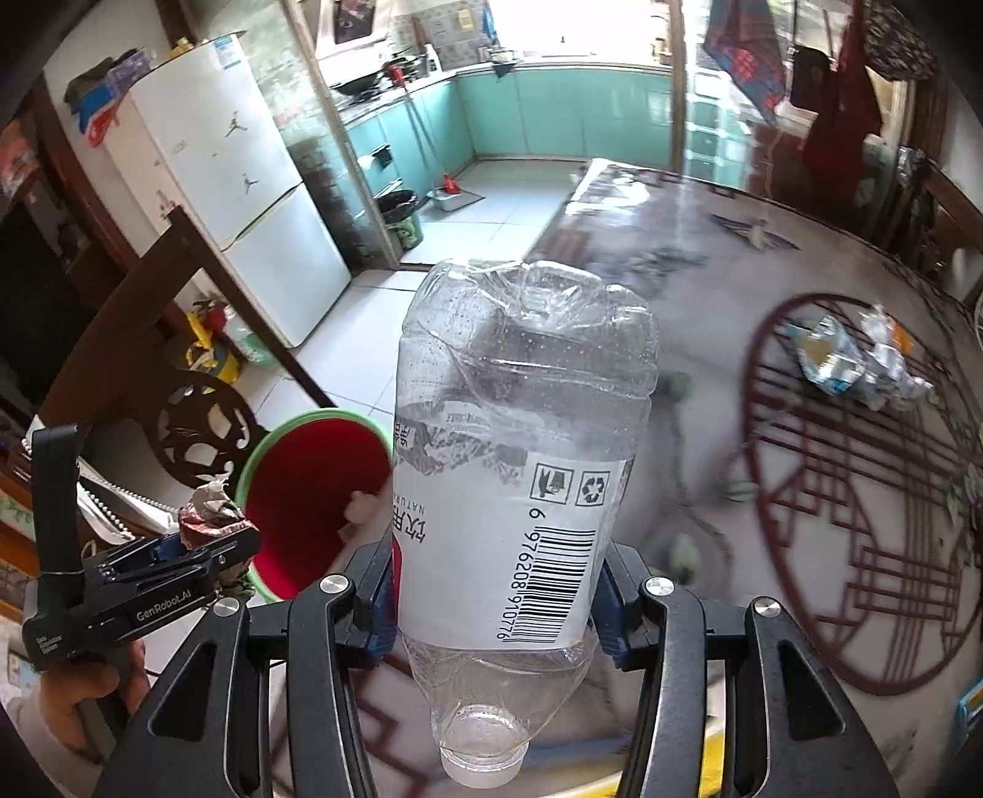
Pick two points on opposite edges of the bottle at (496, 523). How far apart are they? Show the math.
Real span ≈ 4.8 cm
Edges: (393, 518), (610, 530)
Span in the image = √((610 - 393)² + (530 - 518)²) = 217 px
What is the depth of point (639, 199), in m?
0.433
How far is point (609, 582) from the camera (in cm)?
8.1
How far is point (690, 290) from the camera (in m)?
0.329
